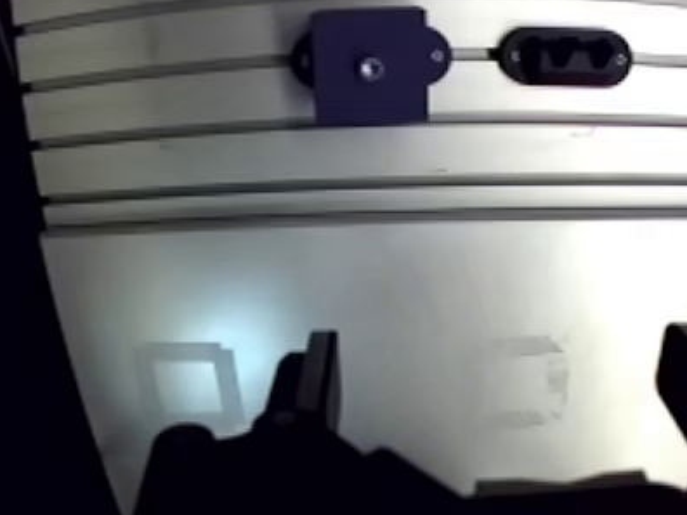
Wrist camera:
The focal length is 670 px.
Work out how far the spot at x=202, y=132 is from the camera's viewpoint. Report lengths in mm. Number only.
518
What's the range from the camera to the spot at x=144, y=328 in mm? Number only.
572
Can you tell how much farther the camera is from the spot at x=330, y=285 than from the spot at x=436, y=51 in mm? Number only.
77
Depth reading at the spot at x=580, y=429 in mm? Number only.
593
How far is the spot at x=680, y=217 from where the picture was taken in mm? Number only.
507
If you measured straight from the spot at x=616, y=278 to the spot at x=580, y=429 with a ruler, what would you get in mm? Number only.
160
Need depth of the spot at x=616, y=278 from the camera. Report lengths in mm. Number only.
531
